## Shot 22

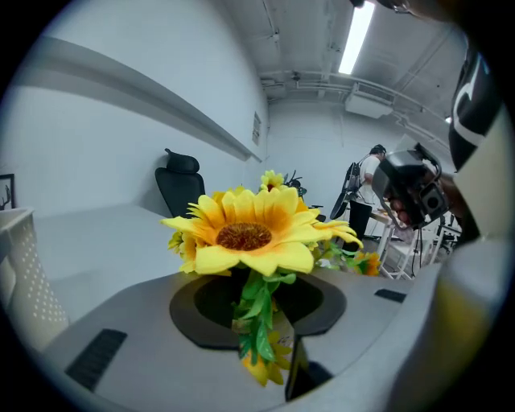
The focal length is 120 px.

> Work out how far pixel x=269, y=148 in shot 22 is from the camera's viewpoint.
Approx. 2.49 m
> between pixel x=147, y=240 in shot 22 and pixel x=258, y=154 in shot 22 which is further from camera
Pixel x=258, y=154 in shot 22
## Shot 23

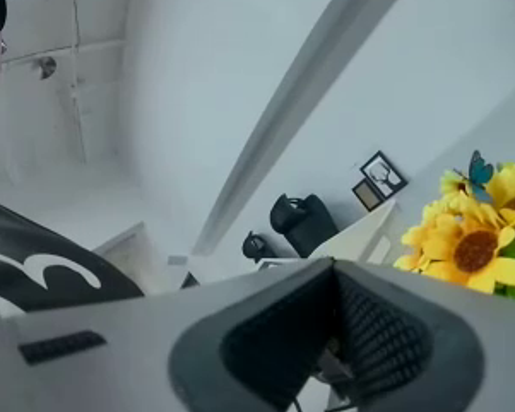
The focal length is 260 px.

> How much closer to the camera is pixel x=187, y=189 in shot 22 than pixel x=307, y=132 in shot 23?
0.46 m
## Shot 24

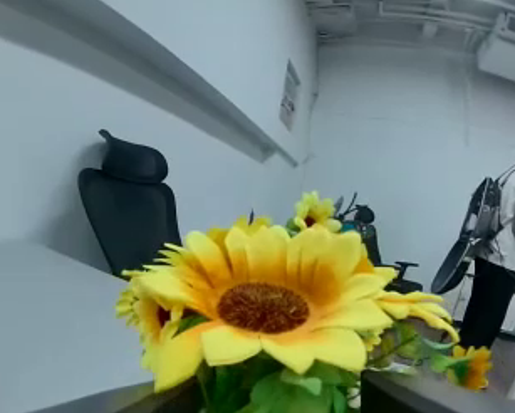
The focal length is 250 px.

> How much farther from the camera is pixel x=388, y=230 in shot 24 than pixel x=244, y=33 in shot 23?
1.25 m
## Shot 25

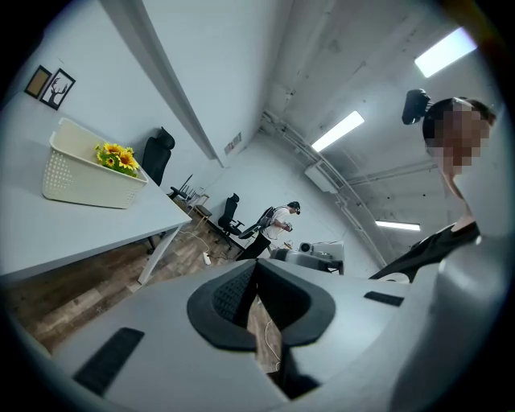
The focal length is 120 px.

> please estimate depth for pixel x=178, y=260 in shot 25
Approx. 1.25 m
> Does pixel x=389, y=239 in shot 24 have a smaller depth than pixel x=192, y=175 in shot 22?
No
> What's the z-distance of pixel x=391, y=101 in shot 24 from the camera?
Approx. 2.37 m
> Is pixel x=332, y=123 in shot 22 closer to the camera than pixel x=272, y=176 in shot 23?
No
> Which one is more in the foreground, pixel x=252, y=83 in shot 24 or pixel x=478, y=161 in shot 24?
Pixel x=252, y=83 in shot 24
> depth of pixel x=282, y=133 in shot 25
Approx. 2.66 m
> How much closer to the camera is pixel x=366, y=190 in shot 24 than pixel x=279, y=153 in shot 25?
0.72 m
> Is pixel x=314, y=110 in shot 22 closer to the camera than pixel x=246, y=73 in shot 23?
No
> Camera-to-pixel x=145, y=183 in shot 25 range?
Approx. 0.35 m
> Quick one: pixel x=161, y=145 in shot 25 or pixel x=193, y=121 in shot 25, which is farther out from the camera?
Pixel x=193, y=121 in shot 25
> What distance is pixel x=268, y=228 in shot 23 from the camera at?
Approx. 1.96 m
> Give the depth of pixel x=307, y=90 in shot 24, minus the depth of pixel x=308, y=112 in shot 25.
0.66 m
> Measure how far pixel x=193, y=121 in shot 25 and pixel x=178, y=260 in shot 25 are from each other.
Approx. 1.74 m
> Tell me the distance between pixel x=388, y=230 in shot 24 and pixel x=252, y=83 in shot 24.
Approx. 1.82 m
